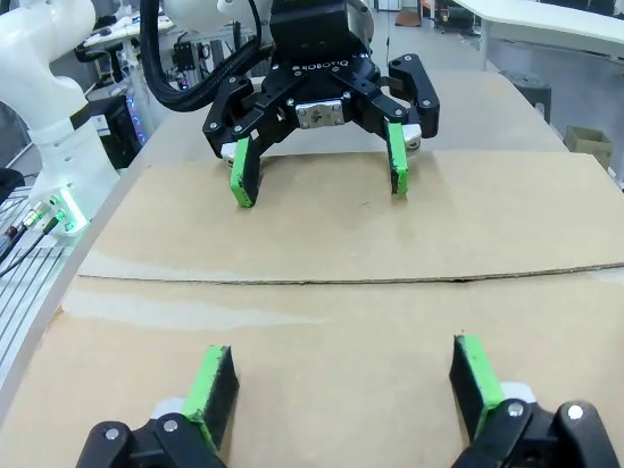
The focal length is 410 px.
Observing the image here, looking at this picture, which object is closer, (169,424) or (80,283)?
(169,424)

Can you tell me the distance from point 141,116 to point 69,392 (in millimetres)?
2138

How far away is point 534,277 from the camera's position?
168 millimetres

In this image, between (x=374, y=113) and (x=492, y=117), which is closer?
(x=374, y=113)

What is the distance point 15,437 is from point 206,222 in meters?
0.158

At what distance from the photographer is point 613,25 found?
1.215 metres

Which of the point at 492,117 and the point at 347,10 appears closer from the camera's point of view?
the point at 347,10

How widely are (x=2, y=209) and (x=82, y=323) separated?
828 millimetres

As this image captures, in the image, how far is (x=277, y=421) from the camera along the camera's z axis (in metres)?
0.130

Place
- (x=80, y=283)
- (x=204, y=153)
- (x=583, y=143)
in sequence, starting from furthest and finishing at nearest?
(x=583, y=143) → (x=204, y=153) → (x=80, y=283)

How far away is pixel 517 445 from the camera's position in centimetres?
8.3

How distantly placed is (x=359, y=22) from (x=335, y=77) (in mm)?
64

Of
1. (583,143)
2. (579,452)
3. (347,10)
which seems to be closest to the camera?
(579,452)

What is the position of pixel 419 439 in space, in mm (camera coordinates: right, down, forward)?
(35, 67, 120)

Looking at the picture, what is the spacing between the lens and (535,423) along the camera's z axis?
0.089 meters

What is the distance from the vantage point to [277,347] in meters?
0.154

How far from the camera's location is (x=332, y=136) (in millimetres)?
516

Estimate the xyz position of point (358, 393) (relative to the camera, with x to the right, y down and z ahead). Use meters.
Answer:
(0.016, 0.056, 0.136)

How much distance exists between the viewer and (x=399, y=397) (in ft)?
0.436

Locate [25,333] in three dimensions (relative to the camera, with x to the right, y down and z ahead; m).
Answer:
(-0.411, 0.141, 0.477)

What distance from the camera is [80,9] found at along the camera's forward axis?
0.511 metres

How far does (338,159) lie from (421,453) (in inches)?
7.89

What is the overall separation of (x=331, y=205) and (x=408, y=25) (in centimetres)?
431.7
